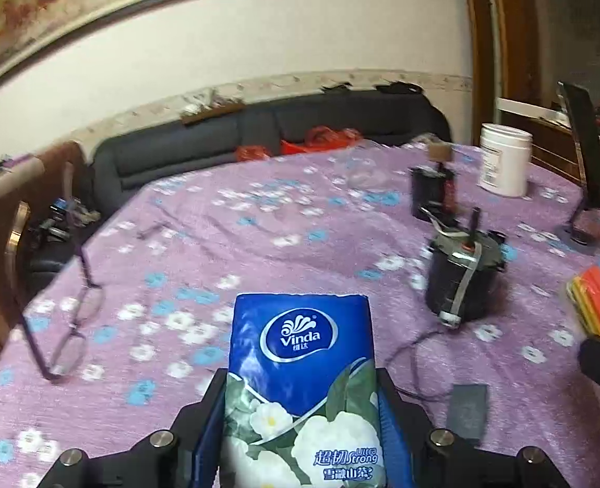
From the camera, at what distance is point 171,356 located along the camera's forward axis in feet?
0.704

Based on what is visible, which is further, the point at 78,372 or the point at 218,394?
the point at 78,372

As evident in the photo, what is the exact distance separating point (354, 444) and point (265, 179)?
52.5 centimetres

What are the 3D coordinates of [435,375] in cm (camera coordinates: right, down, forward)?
(8.7, 8.1, 17.8)

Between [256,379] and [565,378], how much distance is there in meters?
0.212

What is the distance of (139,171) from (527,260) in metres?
1.567

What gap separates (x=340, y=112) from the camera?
146.5 centimetres

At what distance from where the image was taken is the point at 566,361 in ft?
0.533

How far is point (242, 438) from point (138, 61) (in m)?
1.894

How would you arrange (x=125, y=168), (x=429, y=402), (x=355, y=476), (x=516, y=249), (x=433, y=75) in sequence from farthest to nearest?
1. (x=433, y=75)
2. (x=125, y=168)
3. (x=516, y=249)
4. (x=429, y=402)
5. (x=355, y=476)

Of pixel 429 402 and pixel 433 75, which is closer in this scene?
pixel 429 402

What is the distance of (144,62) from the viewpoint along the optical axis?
54.91 inches

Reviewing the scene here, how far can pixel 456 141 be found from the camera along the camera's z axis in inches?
68.56

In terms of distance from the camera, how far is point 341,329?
0.109m

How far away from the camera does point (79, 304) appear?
27.9 centimetres

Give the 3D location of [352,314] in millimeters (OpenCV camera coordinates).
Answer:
(19, 25, 113)

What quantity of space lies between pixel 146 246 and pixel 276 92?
4.773 feet

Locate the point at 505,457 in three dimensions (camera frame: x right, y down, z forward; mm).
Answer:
(56, 55, 59)

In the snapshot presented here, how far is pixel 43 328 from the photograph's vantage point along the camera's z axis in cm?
24.3

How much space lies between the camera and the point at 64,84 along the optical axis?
1.328 m

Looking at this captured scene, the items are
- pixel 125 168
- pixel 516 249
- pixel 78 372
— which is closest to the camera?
pixel 78 372

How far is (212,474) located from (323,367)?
0.050 metres

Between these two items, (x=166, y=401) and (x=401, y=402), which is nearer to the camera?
(x=401, y=402)
